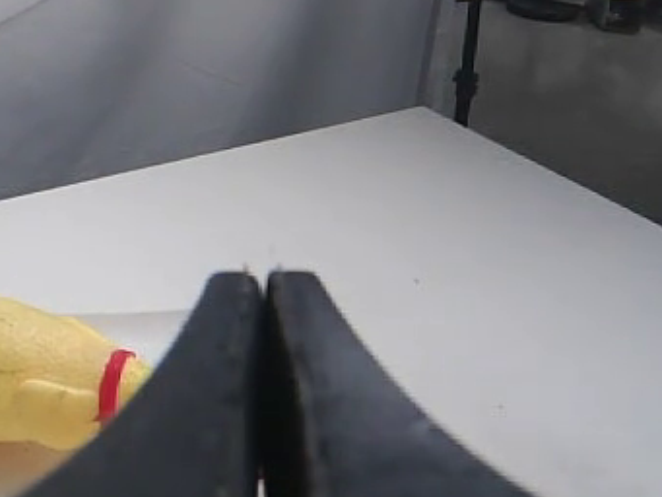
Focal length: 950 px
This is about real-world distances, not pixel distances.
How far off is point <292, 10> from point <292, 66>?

About 0.086 meters

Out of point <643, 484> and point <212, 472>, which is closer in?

Point <212, 472>

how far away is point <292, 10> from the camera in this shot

About 1.279 meters

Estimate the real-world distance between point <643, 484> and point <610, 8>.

About 4.820 meters

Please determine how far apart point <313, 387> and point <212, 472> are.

About 0.018 meters

